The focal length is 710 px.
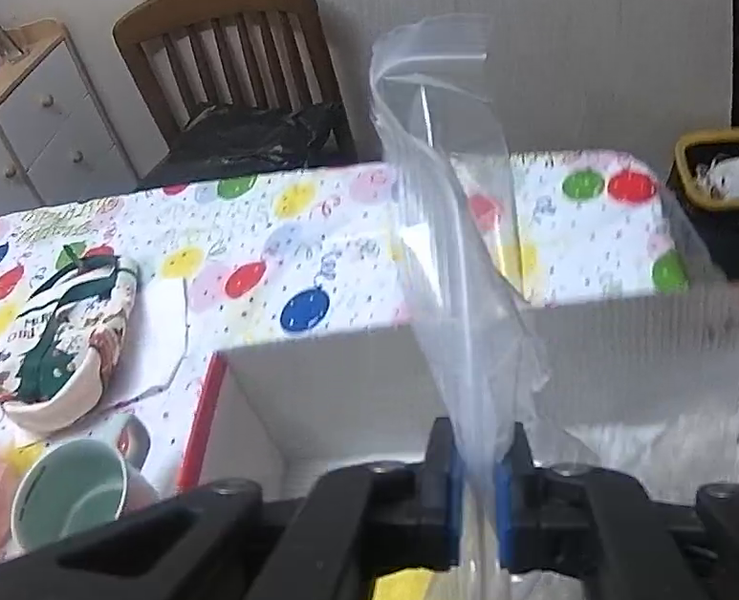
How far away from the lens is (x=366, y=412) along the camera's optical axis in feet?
1.275

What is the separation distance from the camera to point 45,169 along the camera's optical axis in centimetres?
122.7

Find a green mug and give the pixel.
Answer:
(72, 494)

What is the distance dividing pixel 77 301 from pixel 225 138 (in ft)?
2.409

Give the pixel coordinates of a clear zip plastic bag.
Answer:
[459, 231]

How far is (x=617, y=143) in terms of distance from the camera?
132.6cm

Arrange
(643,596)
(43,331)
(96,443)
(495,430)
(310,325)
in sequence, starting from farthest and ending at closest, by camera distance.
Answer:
(43,331) → (310,325) → (96,443) → (495,430) → (643,596)

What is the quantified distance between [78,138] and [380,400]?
118.7 cm

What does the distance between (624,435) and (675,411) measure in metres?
0.031

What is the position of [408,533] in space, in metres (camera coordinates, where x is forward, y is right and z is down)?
(0.093, 0.005, 0.032)

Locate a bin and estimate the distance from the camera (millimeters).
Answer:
(736,193), 1169 millimeters

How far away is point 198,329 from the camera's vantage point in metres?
0.548

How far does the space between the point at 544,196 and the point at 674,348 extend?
0.238m

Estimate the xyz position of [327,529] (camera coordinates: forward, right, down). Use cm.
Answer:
(8.2, -0.6, 2.7)

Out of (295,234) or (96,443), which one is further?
(295,234)

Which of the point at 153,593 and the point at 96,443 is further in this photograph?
the point at 96,443

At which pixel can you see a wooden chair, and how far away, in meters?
[239, 59], 1.286 meters

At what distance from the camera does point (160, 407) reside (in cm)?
50.3

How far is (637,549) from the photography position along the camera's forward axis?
7.2 cm

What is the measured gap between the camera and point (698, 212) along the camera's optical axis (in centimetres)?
116.6

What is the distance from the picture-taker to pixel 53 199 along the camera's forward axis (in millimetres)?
1248
